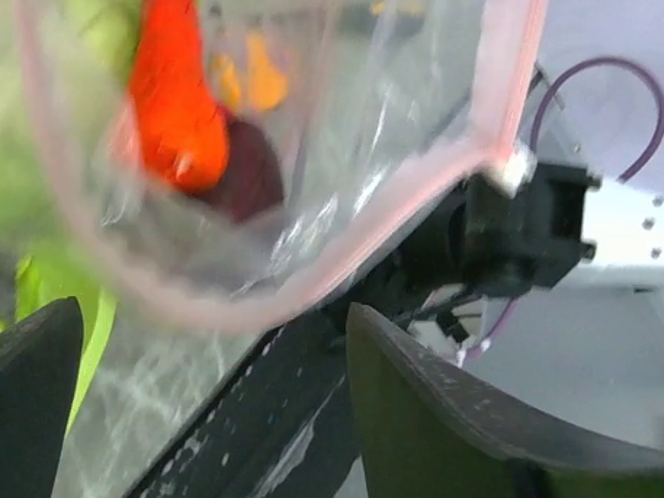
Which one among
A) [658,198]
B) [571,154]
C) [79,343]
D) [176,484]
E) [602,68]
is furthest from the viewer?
[571,154]

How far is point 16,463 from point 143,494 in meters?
0.298

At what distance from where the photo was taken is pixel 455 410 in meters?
0.087

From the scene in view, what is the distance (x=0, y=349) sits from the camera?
0.328 ft

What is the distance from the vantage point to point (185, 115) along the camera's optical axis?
0.205 meters

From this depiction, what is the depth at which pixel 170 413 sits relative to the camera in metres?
0.386

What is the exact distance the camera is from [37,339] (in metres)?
0.108

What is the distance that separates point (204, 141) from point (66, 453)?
0.762 ft

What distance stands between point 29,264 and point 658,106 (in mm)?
599

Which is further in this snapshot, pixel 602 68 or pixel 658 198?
pixel 602 68

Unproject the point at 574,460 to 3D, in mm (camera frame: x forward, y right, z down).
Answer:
(65, 23, 20)

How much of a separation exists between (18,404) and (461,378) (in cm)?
7.2

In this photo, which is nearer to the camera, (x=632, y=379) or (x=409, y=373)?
(x=409, y=373)

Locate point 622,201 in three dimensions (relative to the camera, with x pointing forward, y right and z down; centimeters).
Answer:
(41.3, 17.5, -3.0)

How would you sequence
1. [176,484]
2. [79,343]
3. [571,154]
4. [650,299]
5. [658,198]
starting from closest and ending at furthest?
[79,343], [176,484], [658,198], [571,154], [650,299]

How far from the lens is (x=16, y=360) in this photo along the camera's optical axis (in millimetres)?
97

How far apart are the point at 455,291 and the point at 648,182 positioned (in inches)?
14.56

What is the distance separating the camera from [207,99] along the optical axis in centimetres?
21.3

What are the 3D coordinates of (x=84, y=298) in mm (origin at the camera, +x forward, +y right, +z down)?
(295, -122, 24)

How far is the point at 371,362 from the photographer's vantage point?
0.400 feet

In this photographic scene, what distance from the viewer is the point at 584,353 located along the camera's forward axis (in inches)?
26.72

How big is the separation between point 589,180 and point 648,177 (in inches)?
13.71

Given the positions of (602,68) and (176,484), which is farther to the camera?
(602,68)
